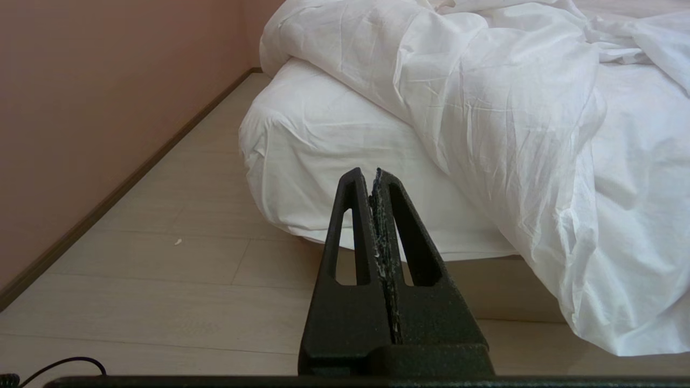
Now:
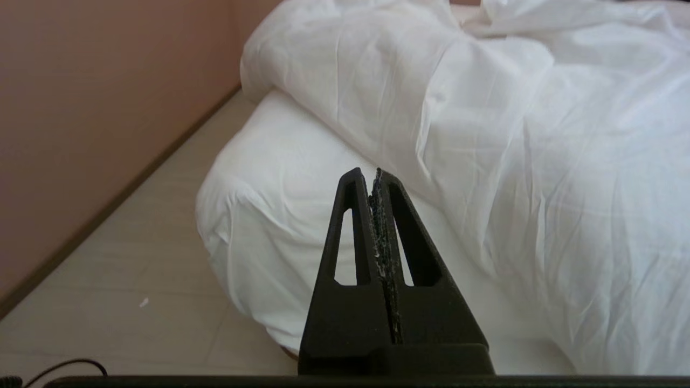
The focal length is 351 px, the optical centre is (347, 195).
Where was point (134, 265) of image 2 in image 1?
[167, 215]
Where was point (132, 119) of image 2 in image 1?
[158, 97]
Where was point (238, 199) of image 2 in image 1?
[273, 122]
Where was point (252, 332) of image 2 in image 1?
[269, 262]
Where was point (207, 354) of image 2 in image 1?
[234, 276]
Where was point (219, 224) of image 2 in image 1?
[258, 143]
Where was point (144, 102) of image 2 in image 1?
[168, 83]
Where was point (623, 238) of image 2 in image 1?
[512, 123]
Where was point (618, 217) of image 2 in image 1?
[509, 111]
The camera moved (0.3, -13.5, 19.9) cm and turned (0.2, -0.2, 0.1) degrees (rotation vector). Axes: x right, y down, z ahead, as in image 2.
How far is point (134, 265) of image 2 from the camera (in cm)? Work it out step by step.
In image 1: (167, 215)
Lens distortion: small
Corrected for the turn = (167, 215) rotated by (-0.2, 0.2, -0.1) degrees = (169, 217)
Disparity in y = 217 − 265 = -48 px
Pixels from centre = 217 − 195 = 22 px
Depth = (focal length × move down − pixels from centre × move ahead) / disparity = (351 × (-13.5) − 22 × 19.9) / (-48) = (-4738.5 − 437.8) / (-48) = -5176.3 / (-48) = 107.8 cm
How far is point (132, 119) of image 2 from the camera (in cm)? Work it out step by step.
In image 1: (158, 97)
Lens distortion: small
Corrected for the turn = (158, 97) rotated by (-0.2, 0.2, -0.1) degrees = (160, 99)
Disparity in x = 160 − 132 = 28 px
Pixels from centre = 160 − 347 = -187 px
Depth = (focal length × move right − pixels from centre × move ahead) / disparity = (351 × 0.3 − (-187) × 19.9) / 28 = (105.3 − (-3721.3)) / 28 = 3826.6 / 28 = 136.7 cm
